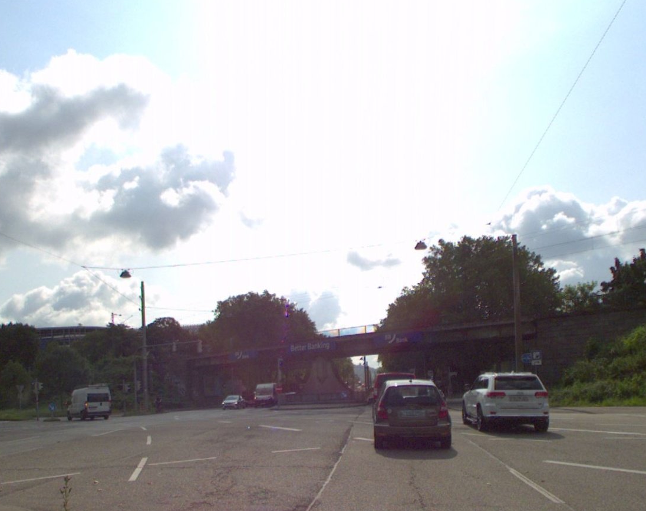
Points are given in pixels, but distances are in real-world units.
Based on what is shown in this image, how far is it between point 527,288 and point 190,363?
46692 mm

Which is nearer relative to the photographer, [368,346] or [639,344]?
[639,344]

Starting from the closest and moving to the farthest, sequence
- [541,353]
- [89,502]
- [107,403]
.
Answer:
[89,502], [107,403], [541,353]

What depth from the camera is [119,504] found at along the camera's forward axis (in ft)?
24.6

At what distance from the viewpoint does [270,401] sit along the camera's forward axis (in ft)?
187

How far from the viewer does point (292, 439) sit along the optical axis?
51.5 feet

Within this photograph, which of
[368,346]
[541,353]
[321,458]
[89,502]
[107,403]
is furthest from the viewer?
[368,346]

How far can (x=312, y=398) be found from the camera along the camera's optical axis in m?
54.7

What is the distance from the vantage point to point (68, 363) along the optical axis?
6598cm

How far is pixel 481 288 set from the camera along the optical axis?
8117cm

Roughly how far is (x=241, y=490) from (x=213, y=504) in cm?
110

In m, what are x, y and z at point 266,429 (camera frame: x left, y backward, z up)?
(2.03, -19.14, -5.94)

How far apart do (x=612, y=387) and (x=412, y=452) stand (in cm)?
2552

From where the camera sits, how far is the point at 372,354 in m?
62.4

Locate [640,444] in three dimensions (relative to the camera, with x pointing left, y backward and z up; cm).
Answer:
(-765, -1385, -451)

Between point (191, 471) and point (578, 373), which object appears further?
point (578, 373)

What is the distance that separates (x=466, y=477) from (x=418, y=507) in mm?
2675

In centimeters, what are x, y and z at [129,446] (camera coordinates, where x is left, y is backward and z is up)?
(558, -1525, -529)

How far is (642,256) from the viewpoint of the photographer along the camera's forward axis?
6237 centimetres

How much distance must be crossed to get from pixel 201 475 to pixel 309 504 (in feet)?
10.8

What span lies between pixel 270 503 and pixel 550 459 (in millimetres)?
6660

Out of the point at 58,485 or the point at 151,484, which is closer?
the point at 151,484

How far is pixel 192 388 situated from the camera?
72.1 metres
